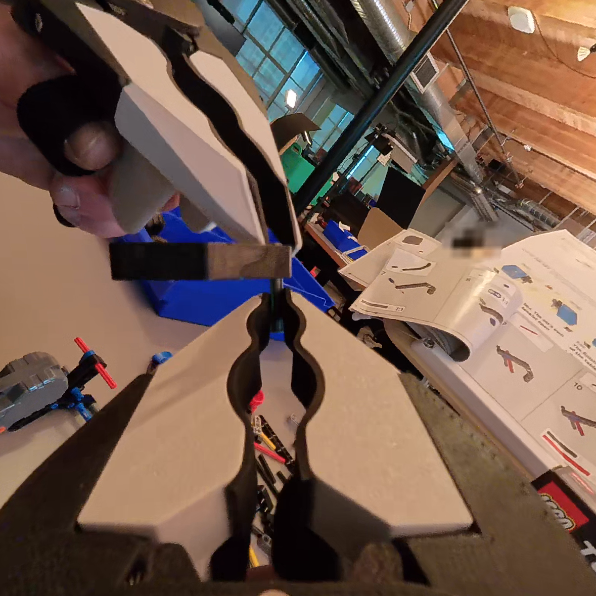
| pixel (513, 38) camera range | 516 cm |
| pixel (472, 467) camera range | 7 cm |
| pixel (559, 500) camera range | 28 cm |
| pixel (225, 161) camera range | 14 cm |
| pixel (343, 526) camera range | 7 cm |
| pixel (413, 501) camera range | 7 cm |
